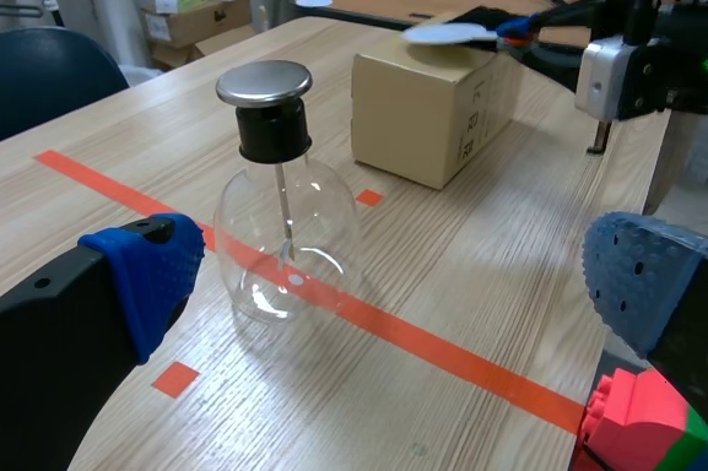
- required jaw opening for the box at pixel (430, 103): 11.7 centimetres
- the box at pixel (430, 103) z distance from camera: 38.9 centimetres
